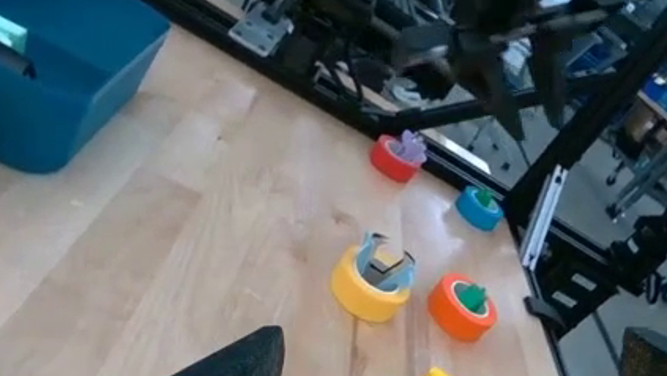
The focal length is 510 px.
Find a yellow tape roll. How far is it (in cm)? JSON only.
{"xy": [372, 304], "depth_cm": 39.4}
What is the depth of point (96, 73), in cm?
42.9
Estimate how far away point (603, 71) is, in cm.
63.0
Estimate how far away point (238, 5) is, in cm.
67.9
